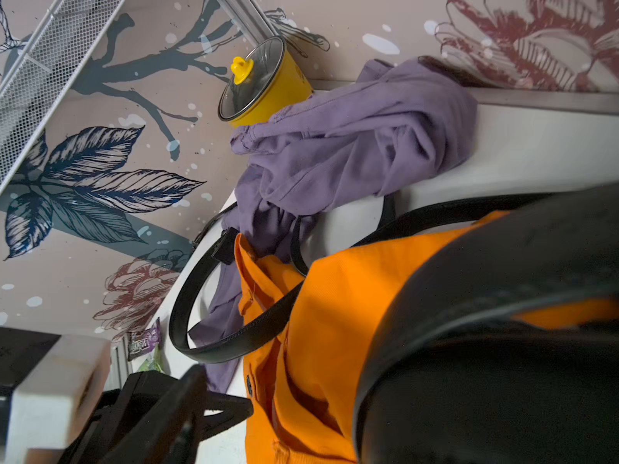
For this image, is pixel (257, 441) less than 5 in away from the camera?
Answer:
nope
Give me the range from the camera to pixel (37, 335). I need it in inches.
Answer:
4.5
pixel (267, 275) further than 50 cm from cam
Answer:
nope
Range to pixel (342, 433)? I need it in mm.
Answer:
222
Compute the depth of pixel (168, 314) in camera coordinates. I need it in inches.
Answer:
22.1
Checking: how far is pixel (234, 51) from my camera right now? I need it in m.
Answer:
0.548
